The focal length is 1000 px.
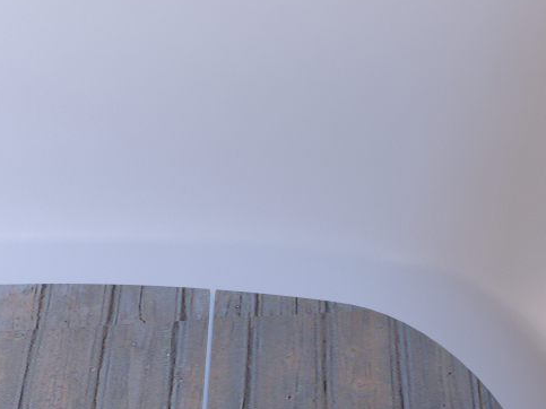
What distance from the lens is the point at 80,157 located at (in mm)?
1256

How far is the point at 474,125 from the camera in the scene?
1.10 m

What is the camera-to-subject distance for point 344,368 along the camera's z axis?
1.18 m

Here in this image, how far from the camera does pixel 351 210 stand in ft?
3.99

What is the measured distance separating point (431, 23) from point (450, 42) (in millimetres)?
30

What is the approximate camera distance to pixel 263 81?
1.14 m

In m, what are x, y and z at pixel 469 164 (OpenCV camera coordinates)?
(0.22, -0.05, 1.13)

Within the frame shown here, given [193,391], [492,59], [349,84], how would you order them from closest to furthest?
[492,59]
[349,84]
[193,391]

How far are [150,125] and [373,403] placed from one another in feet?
1.37

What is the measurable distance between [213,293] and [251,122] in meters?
0.23

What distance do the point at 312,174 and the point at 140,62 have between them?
0.79 feet

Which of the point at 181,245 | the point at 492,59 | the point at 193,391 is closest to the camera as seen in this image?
the point at 492,59

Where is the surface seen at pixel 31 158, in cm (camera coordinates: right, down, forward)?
(-30, -6, 127)

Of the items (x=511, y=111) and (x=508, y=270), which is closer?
(x=511, y=111)

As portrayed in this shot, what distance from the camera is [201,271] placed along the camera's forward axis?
1.28m

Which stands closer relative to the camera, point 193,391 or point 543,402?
point 543,402

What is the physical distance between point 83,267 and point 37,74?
10.3 inches

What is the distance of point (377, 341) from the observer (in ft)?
3.93

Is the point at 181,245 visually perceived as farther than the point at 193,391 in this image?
Yes

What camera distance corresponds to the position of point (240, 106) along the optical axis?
117 cm

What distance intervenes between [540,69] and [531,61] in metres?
0.01

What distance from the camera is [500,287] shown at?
1.16 metres

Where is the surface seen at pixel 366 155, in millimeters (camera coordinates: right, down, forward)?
(110, -58, 1170)
